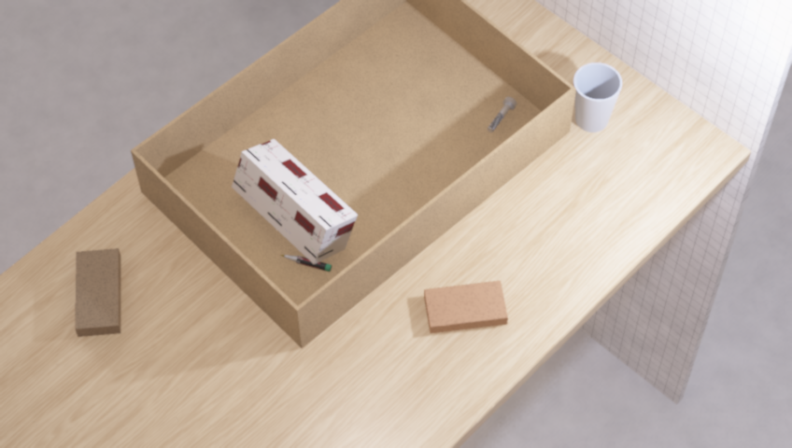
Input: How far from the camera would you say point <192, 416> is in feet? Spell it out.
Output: Eight feet.
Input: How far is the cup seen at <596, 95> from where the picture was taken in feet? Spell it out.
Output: Nine feet.
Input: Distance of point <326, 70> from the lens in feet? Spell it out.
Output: Nine feet.
